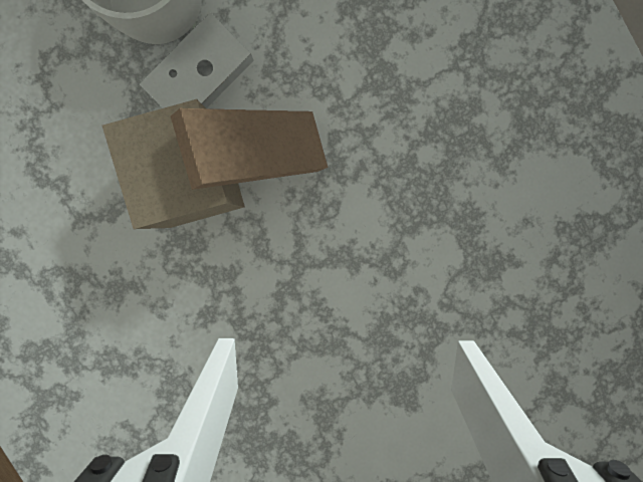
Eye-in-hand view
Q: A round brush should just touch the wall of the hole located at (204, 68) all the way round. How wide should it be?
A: 16 mm
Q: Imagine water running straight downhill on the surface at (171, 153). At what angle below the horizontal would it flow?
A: 0 degrees
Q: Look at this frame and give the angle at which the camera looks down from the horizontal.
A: 87 degrees
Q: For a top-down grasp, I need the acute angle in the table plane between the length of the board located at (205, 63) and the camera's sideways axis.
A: 45 degrees
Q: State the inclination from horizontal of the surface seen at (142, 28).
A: 87 degrees
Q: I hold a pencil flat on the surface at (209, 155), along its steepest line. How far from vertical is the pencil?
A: 44 degrees
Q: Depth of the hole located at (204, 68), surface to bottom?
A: 15 mm
